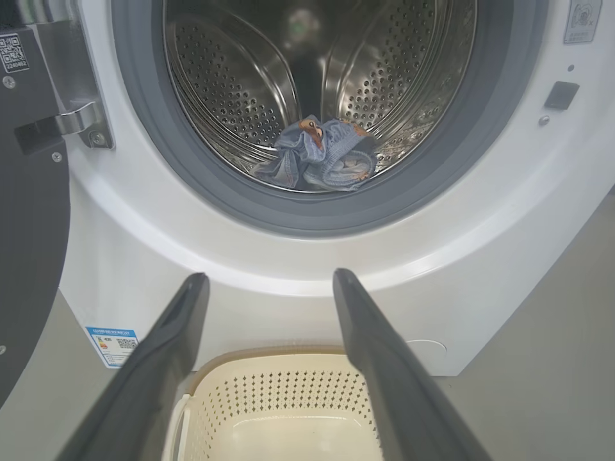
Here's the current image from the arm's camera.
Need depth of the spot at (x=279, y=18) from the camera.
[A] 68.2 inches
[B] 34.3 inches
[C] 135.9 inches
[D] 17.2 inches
[D] 17.2 inches
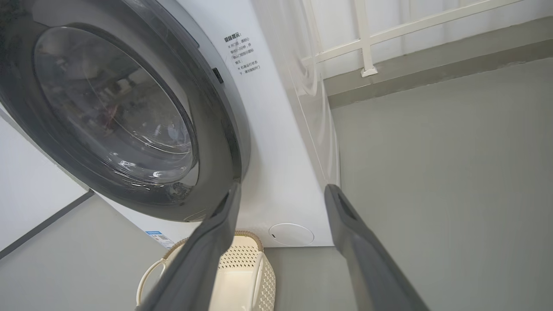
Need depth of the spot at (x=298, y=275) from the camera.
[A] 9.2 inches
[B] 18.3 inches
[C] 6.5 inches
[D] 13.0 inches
[B] 18.3 inches
